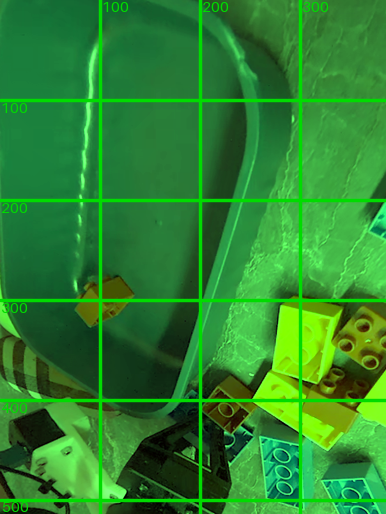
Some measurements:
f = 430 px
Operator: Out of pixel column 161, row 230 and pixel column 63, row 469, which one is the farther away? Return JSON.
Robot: {"answer": "pixel column 161, row 230"}
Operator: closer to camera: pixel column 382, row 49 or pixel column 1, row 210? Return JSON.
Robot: {"answer": "pixel column 382, row 49"}
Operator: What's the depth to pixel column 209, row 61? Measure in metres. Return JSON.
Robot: {"answer_m": 0.282}
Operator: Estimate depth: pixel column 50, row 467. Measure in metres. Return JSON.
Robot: {"answer_m": 0.264}
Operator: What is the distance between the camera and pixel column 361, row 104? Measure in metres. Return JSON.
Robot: {"answer_m": 0.247}
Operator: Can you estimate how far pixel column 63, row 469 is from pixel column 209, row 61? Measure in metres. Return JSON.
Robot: {"answer_m": 0.262}
